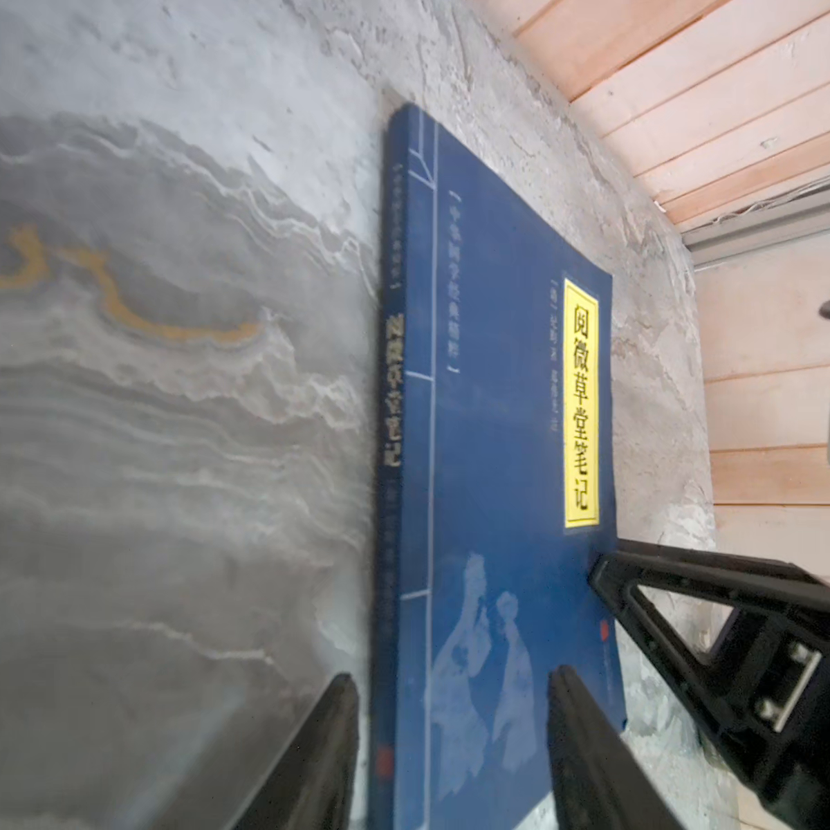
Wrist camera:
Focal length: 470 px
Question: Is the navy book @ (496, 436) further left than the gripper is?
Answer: No.

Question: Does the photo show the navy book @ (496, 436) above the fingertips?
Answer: Yes.

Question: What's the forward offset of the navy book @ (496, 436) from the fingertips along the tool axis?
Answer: 2.5 in.

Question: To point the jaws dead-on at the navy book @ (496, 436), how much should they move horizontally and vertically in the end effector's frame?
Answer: 0.5 in right / 0.8 in up.

